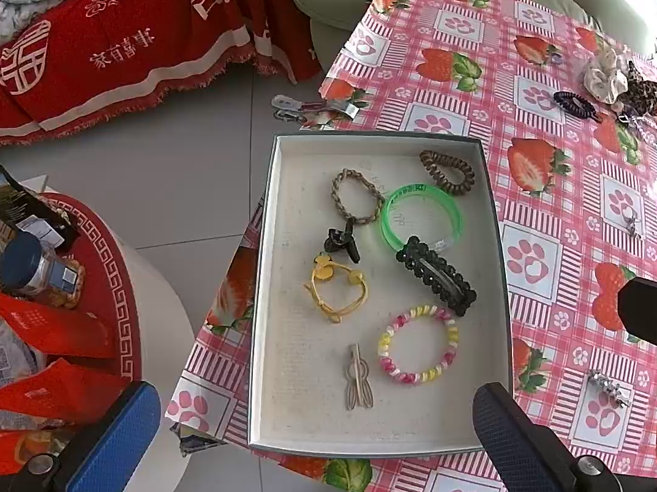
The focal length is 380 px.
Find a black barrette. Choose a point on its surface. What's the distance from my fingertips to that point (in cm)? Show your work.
Where the fingertips would meet: at (313, 372), depth ≈ 13.1 cm
Black barrette: at (436, 274), depth ≈ 31.3 cm
Ahead = object depth - fingertip depth = 31.3 - 13.1 = 18.2 cm
Right of the fingertips ≈ 10.6 cm
Down from the fingertips ≈ -3.5 cm
Straight-line distance = sqrt(ahead^2 + right^2 + down^2) = sqrt(18.2^2 + 10.6^2 + (-3.5)^2) = 21.4 cm
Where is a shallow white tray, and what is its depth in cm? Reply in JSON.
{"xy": [304, 426], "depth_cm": 29.6}
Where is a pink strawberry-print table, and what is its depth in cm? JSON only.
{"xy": [544, 35], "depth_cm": 44.2}
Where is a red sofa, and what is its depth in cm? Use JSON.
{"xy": [96, 10], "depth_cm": 82.0}
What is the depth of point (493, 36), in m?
0.45
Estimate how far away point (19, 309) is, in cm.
39.9
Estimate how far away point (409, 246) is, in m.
0.32
